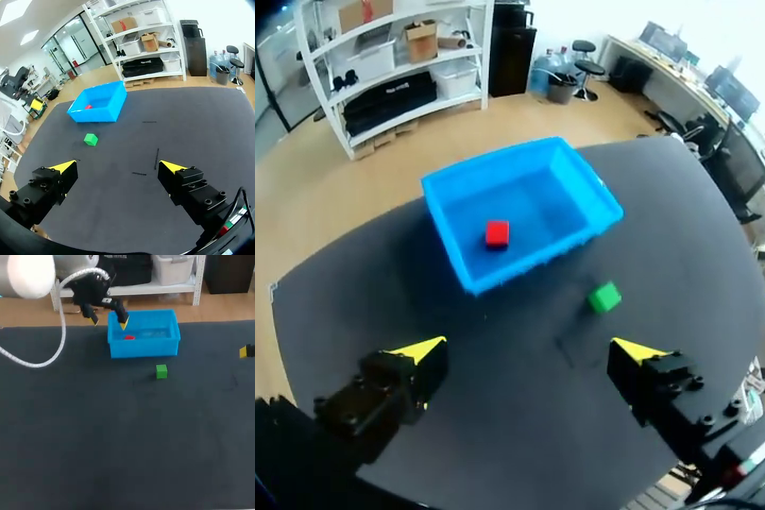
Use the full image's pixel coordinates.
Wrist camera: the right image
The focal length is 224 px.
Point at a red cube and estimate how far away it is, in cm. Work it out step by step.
Pixel: (497, 235)
Opposite edges: (497, 221), (497, 248)
Span in the image = 248 - 221 = 27 px
Real span ~ 3.6 cm
Depth = focal length * real span / span in the image = 224 * 3.6 / 27 = 29.9 cm
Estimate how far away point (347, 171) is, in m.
1.117
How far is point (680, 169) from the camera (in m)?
0.466
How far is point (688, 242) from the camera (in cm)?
37.7
